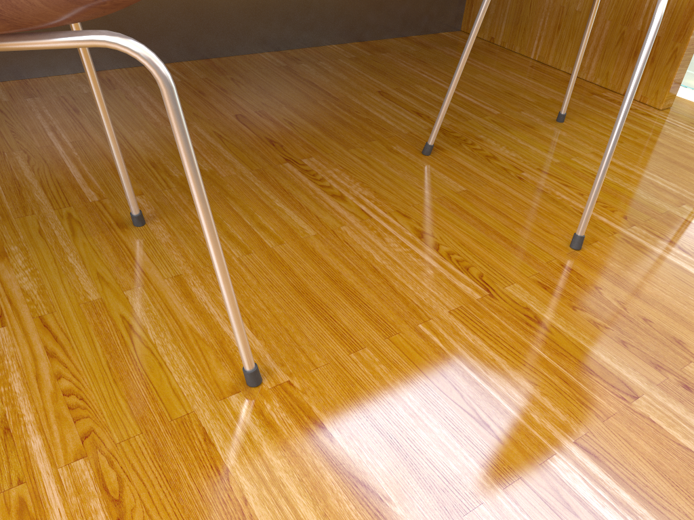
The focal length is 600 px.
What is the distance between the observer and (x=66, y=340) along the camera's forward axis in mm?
686

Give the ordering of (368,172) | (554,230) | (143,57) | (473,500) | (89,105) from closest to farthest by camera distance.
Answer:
(143,57)
(473,500)
(554,230)
(368,172)
(89,105)

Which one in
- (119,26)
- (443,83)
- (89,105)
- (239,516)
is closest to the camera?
(239,516)

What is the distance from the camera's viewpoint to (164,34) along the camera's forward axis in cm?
142

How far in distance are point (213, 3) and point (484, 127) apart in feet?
2.36

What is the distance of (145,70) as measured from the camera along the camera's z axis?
1.41 meters

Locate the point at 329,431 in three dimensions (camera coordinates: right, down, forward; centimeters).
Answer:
(-2, 18, 61)

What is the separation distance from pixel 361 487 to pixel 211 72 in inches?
45.4

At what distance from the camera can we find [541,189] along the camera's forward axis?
1092mm

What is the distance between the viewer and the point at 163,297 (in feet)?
2.49

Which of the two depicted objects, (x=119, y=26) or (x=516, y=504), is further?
(x=119, y=26)

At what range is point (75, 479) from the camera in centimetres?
55

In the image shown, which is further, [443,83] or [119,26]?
[443,83]

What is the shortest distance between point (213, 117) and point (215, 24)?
39 centimetres

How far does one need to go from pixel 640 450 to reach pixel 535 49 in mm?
1403

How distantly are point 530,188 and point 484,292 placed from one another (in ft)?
1.14

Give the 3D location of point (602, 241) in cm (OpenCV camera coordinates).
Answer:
(41, -3, 96)

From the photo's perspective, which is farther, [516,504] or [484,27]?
[484,27]

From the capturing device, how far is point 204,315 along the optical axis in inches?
29.1

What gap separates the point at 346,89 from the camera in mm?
1428

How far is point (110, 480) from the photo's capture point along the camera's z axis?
55cm

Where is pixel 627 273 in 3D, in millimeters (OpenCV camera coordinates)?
(417, 21, 894)

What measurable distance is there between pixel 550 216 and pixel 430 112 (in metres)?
0.45
